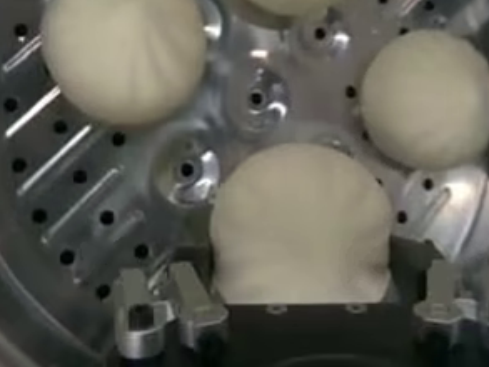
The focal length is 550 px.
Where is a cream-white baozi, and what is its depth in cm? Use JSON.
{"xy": [124, 22], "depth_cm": 22.4}
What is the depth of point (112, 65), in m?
0.224
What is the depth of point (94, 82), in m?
0.227
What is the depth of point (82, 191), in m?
0.258
